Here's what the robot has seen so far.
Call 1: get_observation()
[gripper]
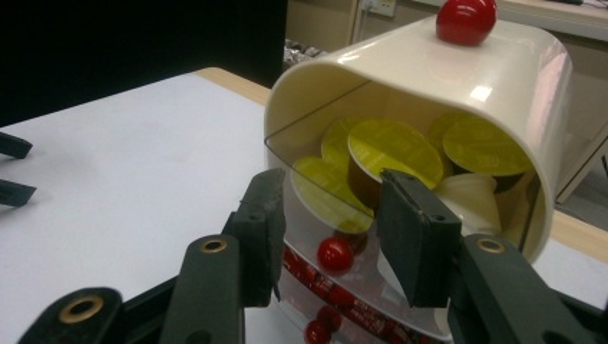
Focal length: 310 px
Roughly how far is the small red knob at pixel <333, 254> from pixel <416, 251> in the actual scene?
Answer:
Approximately 60 mm.
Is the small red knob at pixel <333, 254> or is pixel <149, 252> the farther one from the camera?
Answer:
Pixel <149, 252>.
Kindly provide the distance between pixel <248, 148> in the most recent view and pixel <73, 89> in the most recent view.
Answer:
Approximately 716 mm.
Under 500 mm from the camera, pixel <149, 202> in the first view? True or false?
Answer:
True.
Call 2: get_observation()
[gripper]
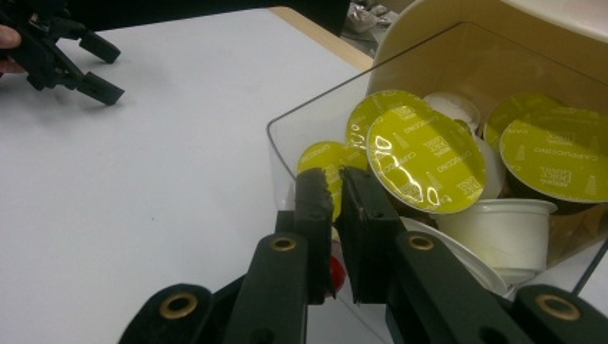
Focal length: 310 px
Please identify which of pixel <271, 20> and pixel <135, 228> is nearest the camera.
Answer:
Pixel <135, 228>.
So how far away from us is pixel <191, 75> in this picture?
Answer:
Approximately 417 mm.
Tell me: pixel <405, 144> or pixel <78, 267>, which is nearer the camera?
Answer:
Pixel <405, 144>.
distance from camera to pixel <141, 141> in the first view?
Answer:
Approximately 425 mm.
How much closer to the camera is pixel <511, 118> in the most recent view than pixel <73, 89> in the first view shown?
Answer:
684 mm.
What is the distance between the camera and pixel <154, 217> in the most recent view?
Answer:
Approximately 267 mm.
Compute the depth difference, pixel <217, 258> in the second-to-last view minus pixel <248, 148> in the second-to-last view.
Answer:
Approximately -368 mm.
